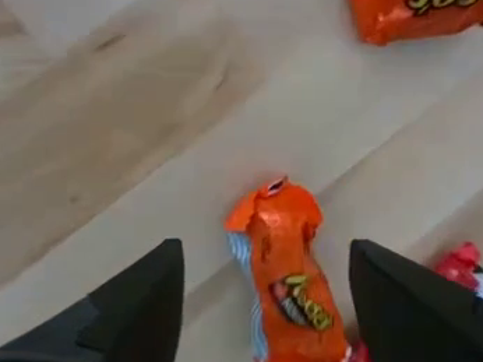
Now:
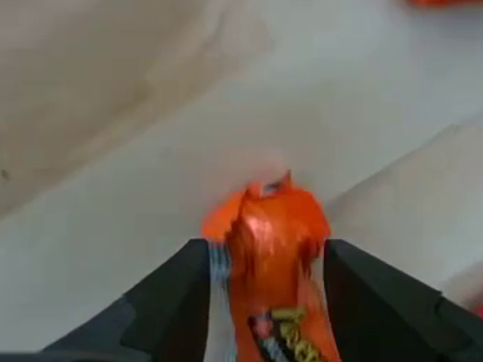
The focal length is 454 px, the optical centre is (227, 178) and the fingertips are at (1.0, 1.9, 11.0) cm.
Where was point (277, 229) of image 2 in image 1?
[283, 218]
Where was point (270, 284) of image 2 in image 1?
[282, 259]
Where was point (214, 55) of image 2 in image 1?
[222, 95]
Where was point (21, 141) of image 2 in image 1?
[85, 173]
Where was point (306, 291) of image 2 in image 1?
[308, 262]
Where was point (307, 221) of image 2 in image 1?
[305, 210]
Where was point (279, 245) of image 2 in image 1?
[287, 229]
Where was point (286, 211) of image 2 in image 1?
[289, 204]
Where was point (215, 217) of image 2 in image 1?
[235, 214]
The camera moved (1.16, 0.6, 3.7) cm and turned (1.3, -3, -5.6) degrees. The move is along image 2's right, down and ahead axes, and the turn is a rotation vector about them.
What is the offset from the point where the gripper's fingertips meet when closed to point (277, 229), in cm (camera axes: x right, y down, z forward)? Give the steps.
Same point in image 1: (283, 218)
Lens distortion: small
With the camera's turn undone = (283, 218) rotated by (-1.3, 3, 5.6) degrees = (303, 235)
Shift in x = 303 − 277 = 26 px
Pixels from centre = 303 − 227 = 76 px
Depth = (focal length × move right − pixels from centre × move ahead) ÷ shift = (454 × 1.16 − 76 × 3.7) ÷ 26 = (526.64 − 281.2) ÷ 26 = 245.44 ÷ 26 = 9.4 cm
Right of the camera = (x − centre x) × depth ÷ focal length = (277 − 227) × 9.4 ÷ 454 = 1.0 cm
Down from the camera = (y − centre y) × depth ÷ focal length = (229 − 178) × 9.4 ÷ 454 = 1.1 cm
Offset = (right, down, depth) − fingertips = (1.0, 1.1, 9.4) − (1.0, 1.9, 11.0) = (0.0, -0.8, -1.6) cm
Between the fingers? maybe
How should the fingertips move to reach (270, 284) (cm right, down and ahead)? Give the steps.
Same point in image 1: (282, 259)
Lens distortion: small
With the camera's turn undone = (282, 259) rotated by (-1.3, 3, 5.6) degrees = (298, 277)
Shift in x = 298 − 270 = 28 px
Pixels from centre = 298 − 227 = 71 px
Depth = (focal length × move right − pixels from centre × move ahead) ÷ shift = (454 × 1.16 − 71 × 3.7) ÷ 28 = (526.64 − 262.7) ÷ 28 = 263.94 ÷ 28 = 9.4 cm
Right of the camera = (x − centre x) × depth ÷ focal length = (270 − 227) × 9.4 ÷ 454 = 0.9 cm
Down from the camera = (y − centre y) × depth ÷ focal length = (284 − 178) × 9.4 ÷ 454 = 2.2 cm
Offset = (right, down, depth) − fingertips = (0.9, 2.2, 9.4) − (1.0, 1.9, 11.0) = (-0.1, 0.3, -1.6) cm
Between the fingers? yes
